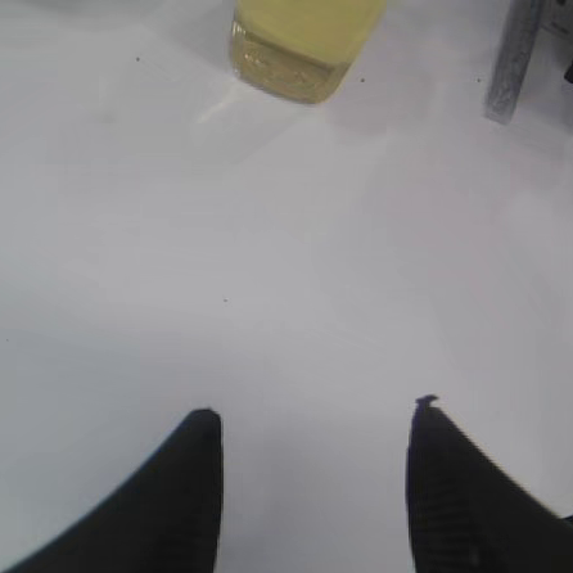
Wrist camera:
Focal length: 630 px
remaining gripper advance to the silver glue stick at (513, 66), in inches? Close to 10.4 inches.
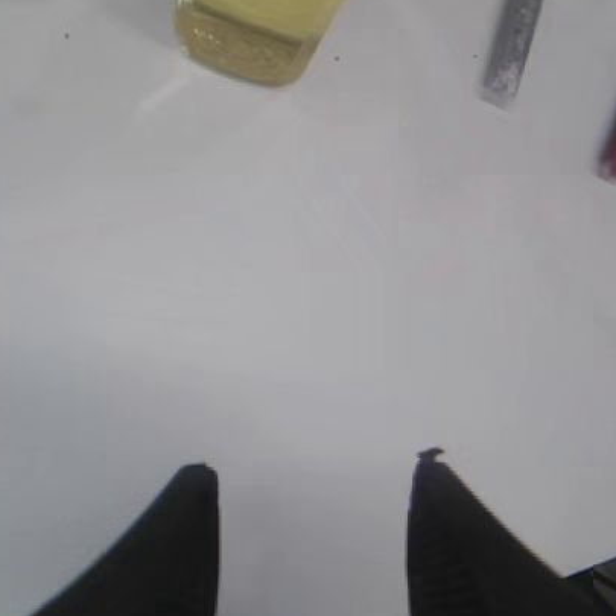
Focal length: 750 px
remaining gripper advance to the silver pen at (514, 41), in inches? Close to 10.5 inches.
